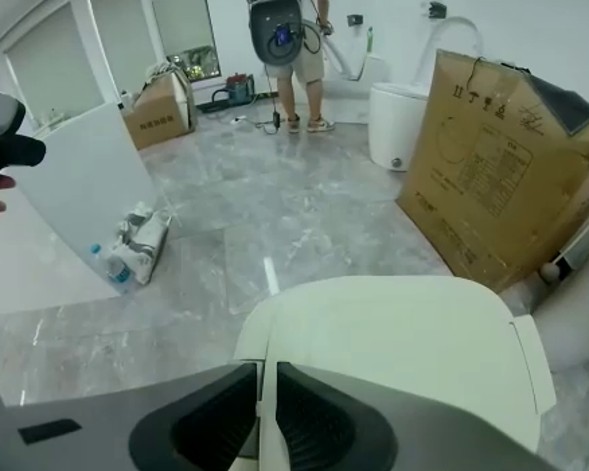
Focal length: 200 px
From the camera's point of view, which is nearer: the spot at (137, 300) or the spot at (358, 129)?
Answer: the spot at (137, 300)
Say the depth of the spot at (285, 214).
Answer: 856 millimetres
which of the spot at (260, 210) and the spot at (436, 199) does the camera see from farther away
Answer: the spot at (260, 210)
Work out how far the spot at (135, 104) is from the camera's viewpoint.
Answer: 1443 millimetres
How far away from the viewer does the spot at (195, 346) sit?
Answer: 464 millimetres
